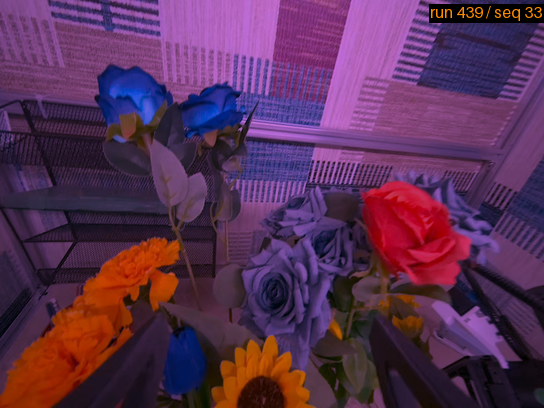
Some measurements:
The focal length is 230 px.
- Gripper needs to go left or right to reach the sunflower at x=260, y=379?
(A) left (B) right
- A
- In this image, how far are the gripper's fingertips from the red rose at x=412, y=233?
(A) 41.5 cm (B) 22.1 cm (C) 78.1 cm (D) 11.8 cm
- D
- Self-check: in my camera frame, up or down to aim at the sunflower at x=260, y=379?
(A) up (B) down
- B
